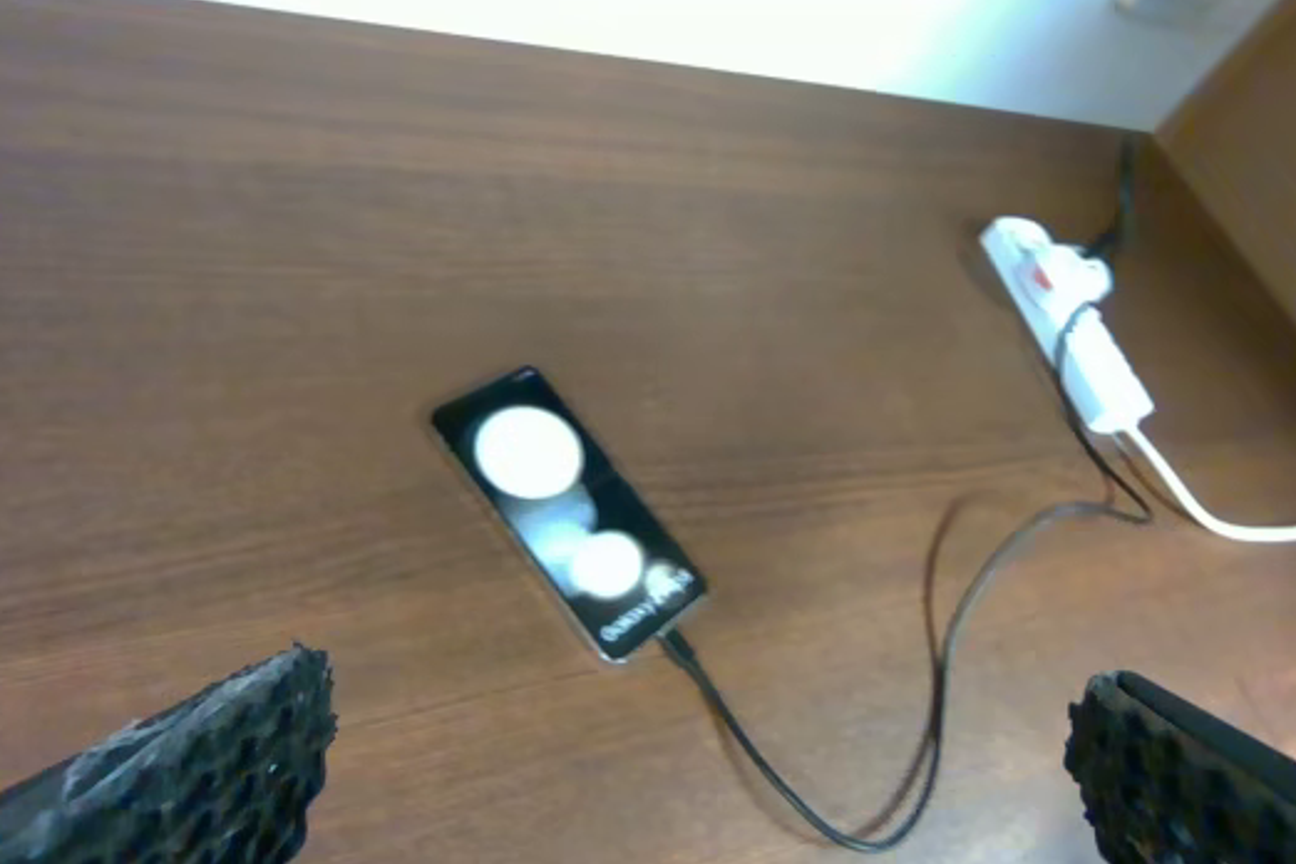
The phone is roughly 6.6 cm across.
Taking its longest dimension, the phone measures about 16.4 cm.
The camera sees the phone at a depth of 41.7 cm.
